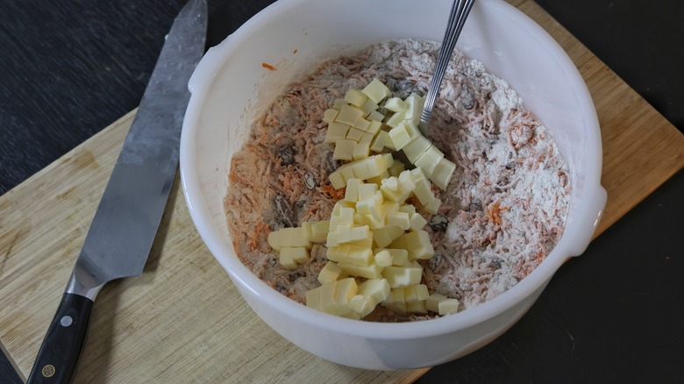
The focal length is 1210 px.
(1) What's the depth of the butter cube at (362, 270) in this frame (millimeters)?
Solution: Depth: 714mm.
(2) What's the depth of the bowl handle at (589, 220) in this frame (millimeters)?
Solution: Depth: 686mm.
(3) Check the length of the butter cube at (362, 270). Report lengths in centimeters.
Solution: 2.6cm, roughly.
